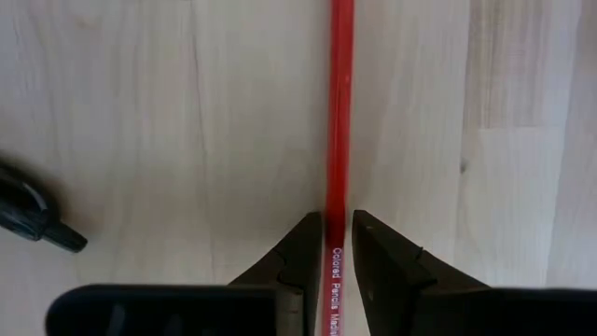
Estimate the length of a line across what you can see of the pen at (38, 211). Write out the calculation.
Actual size ≈ 1.4 cm
Edges: (25, 238), (48, 192)
Apparent size = √((48 - 25)² + (238 - 192)²) = 51 px
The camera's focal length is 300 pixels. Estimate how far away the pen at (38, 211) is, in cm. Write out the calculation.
Distance from the camera = focal length × actual size / apparent size = 300 × 1.4 / 51 = 8.2 cm
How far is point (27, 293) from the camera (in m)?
0.093
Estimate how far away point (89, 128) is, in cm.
8.8
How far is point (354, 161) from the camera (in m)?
0.103
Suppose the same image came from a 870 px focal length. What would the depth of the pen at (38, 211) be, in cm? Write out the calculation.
Distance from the camera = focal length × actual size / apparent size = 870 × 1.4 / 51 = 23.9 cm
